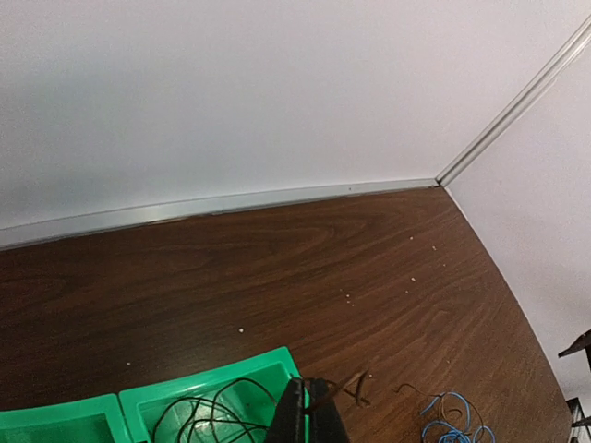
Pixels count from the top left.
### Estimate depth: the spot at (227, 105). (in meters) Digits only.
0.270

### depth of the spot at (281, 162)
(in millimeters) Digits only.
390

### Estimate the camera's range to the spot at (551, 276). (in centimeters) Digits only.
56.2

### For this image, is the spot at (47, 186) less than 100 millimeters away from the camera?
No.

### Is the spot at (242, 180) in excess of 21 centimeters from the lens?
Yes.

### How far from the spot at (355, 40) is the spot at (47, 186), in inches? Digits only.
13.0

